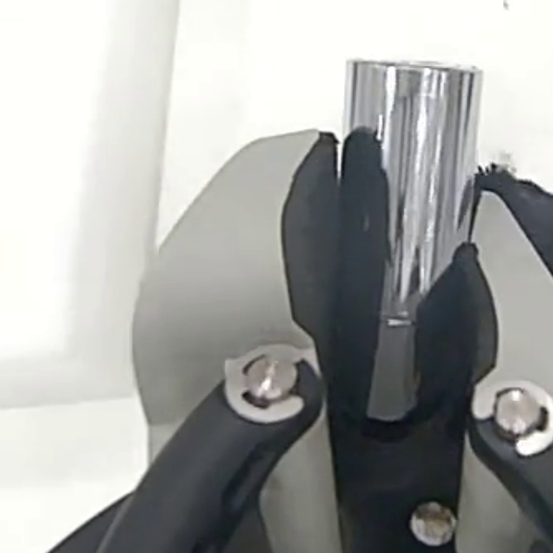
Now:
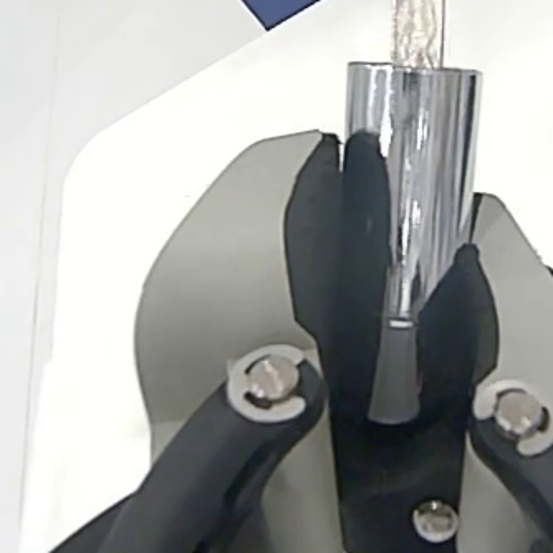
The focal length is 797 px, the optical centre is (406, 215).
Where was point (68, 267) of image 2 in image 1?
out of view
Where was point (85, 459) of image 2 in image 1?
out of view
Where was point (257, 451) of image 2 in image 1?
on the gripper
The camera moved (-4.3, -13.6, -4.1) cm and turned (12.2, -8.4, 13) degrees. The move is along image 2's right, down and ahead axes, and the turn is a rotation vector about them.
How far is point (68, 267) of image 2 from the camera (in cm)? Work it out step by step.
In image 1: out of view, so can't triangulate
Depth by eye ≈ 61.5 cm
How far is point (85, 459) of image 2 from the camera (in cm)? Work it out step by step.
In image 1: out of view, so can't triangulate
Depth by eye ≈ 45.9 cm
